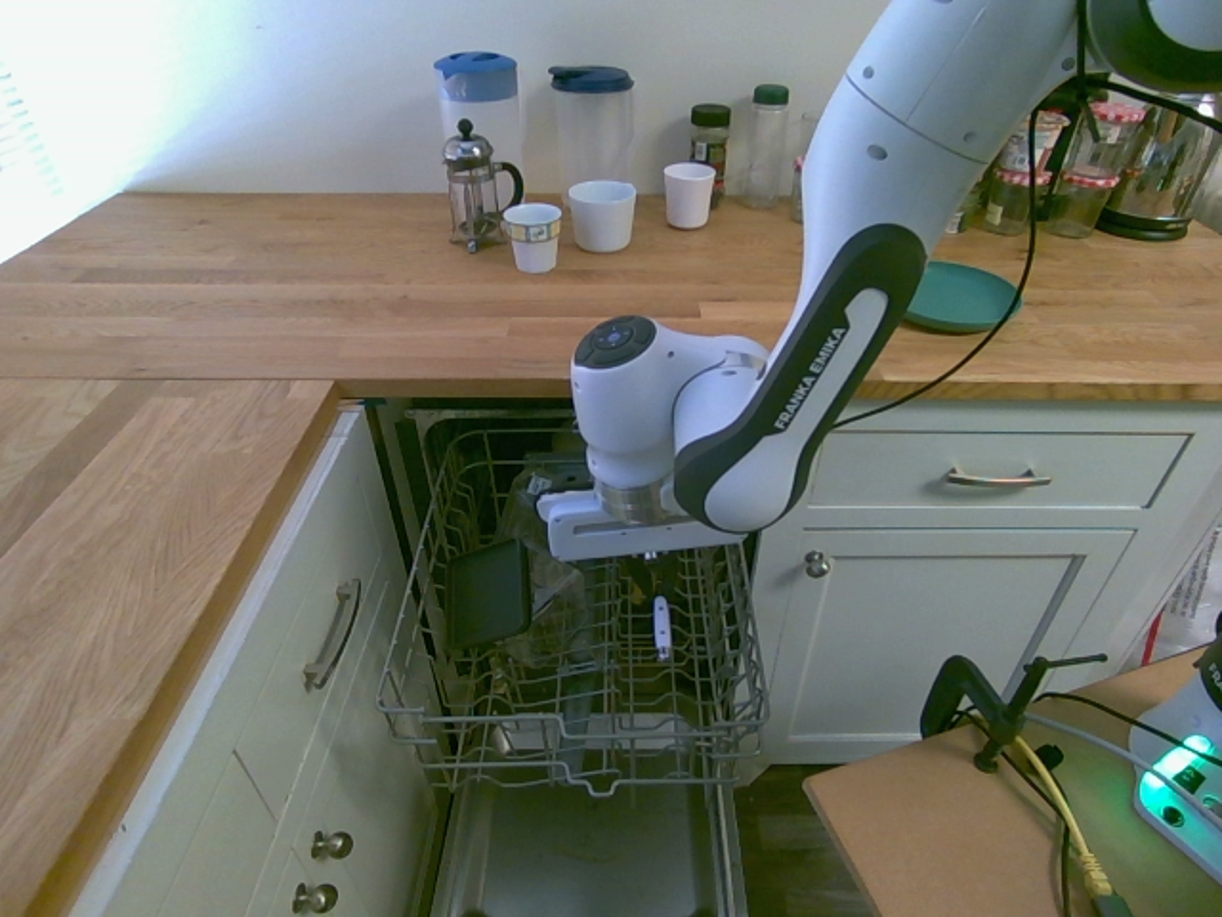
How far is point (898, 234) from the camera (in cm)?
46.9
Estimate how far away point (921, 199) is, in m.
0.471
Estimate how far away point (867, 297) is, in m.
0.482
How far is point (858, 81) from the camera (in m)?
0.490
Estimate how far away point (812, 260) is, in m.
0.498
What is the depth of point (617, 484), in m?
0.668
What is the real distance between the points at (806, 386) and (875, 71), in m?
0.195
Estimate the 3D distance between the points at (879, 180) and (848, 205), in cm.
2.2
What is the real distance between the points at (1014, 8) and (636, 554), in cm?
53.8
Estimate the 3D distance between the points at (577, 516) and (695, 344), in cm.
21.1
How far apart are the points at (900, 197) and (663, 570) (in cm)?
44.7
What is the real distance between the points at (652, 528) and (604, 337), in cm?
21.2
